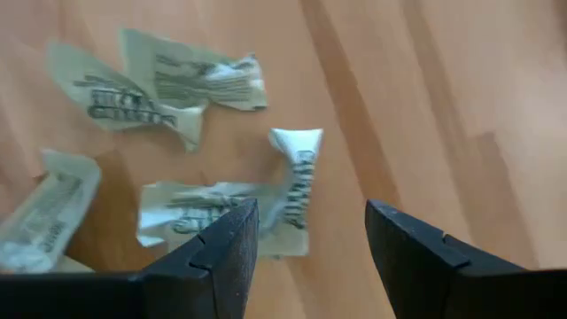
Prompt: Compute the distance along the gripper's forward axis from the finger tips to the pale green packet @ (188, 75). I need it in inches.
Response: 0.9

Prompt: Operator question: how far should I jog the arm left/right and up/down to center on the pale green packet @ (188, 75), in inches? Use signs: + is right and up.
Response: (-2.0, +1.9)

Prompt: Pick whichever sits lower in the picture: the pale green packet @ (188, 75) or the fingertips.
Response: the fingertips

